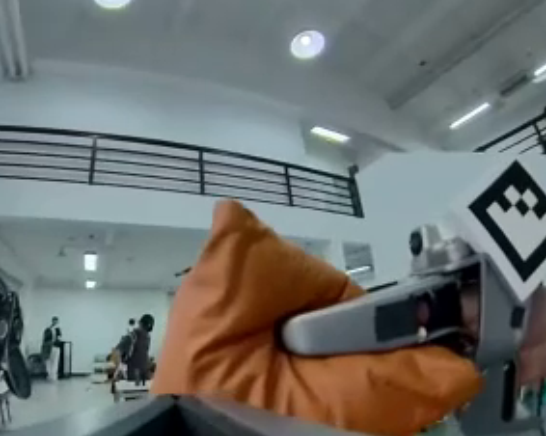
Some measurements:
real distance pixel (41, 361) to pixel (245, 166) (metres): 6.21
nearest to cam (pixel (41, 361)|pixel (2, 163)): pixel (2, 163)
depth reading for pixel (371, 109) (metres): 6.98
distance camera to pixel (186, 78) (metres): 4.30
3D dist pixel (371, 109) to pixel (186, 78) (metres): 4.50
pixel (245, 166) distance from lens (metres): 4.42
depth of pixel (377, 220) (metres): 5.11
camera-to-pixel (377, 14) distance (metres): 4.96
